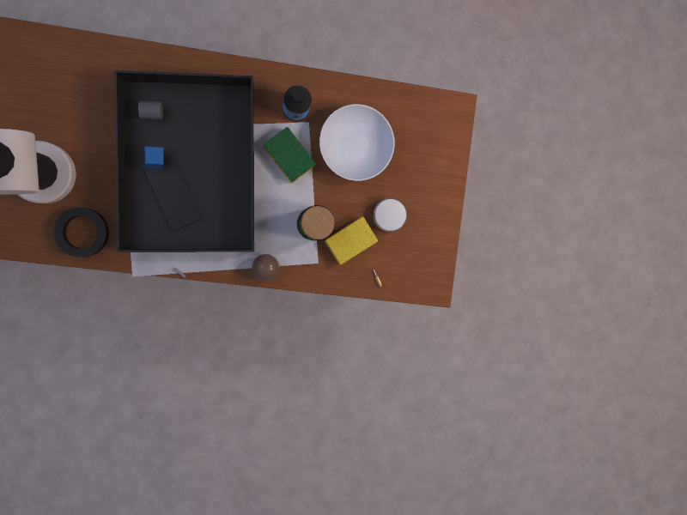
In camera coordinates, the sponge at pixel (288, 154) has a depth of 1.31 metres.
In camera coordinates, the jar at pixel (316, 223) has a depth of 1.23 metres.
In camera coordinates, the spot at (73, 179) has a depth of 1.27 metres.
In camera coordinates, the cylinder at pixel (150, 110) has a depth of 1.26 metres.
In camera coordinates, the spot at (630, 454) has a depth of 2.33 metres.
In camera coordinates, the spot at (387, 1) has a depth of 2.12 metres.
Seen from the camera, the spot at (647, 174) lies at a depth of 2.29 metres.
